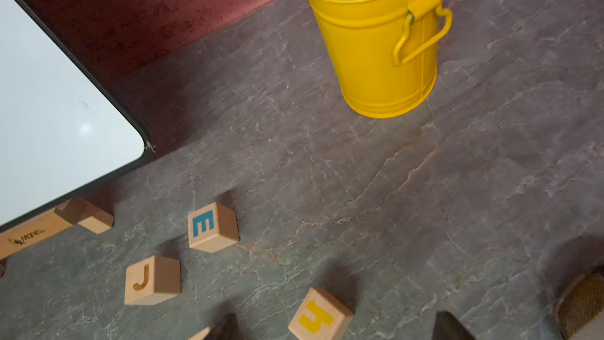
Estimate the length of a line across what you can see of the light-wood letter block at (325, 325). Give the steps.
Actual size: about 3.3 cm
Edges: (298, 309), (342, 336)
Size in pixels = sqrt((342 - 298)^2 + (336 - 309)^2) = 52 px
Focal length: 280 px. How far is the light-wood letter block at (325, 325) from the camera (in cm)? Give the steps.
Depth = focal length * actual size / size in pixels = 280 * 3.3 / 52 = 17.8 cm
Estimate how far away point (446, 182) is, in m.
0.217
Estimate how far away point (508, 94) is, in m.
0.229
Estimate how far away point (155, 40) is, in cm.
39.5
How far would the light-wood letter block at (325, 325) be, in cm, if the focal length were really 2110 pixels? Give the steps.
Depth = focal length * actual size / size in pixels = 2110 * 3.3 / 52 = 133.9 cm
